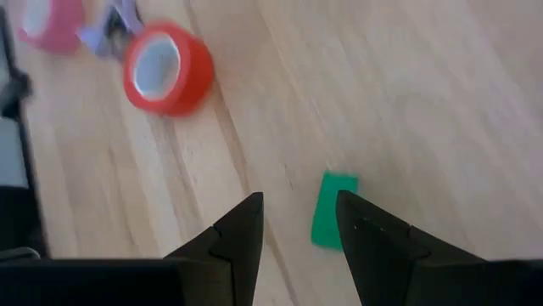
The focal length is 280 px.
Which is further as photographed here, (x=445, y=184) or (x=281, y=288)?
(x=281, y=288)

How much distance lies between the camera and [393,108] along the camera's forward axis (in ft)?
0.47

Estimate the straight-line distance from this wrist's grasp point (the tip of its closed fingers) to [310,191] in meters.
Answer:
0.05

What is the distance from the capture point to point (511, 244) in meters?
0.12

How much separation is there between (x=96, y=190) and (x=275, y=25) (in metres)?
0.20

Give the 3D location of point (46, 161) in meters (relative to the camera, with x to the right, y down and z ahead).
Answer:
(-0.225, 0.006, 0.271)

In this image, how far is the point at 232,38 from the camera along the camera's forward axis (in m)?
0.19

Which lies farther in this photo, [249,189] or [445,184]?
[249,189]

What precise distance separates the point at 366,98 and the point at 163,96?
0.12m

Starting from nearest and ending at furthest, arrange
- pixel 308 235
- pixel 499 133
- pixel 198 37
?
pixel 499 133 < pixel 308 235 < pixel 198 37

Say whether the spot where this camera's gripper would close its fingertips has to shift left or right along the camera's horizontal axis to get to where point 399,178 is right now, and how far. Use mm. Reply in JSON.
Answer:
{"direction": "right", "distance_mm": 54}

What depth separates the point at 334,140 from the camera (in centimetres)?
15.4

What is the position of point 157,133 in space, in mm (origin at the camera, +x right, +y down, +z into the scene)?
(-88, -17, 211)

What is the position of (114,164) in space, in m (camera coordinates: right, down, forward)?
(-0.132, 0.008, 0.229)

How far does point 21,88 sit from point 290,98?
0.997 ft

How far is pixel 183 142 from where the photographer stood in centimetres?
19.9

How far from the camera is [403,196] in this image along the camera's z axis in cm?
13.8

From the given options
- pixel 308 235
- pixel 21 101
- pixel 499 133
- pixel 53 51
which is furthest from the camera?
pixel 21 101

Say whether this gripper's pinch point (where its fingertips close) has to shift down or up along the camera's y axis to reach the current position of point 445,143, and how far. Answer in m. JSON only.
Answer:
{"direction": "up", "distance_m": 0.024}

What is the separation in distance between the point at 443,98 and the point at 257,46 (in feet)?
0.37

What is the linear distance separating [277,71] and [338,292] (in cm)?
13.2

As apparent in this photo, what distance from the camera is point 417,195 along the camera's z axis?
0.443ft

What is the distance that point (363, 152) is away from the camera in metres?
0.15

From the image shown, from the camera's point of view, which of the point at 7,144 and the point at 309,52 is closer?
the point at 309,52

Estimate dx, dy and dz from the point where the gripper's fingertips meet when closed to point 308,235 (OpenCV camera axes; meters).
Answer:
(0.010, 0.027, 0.048)

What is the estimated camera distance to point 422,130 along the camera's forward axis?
0.14m

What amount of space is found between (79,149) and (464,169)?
0.29 meters
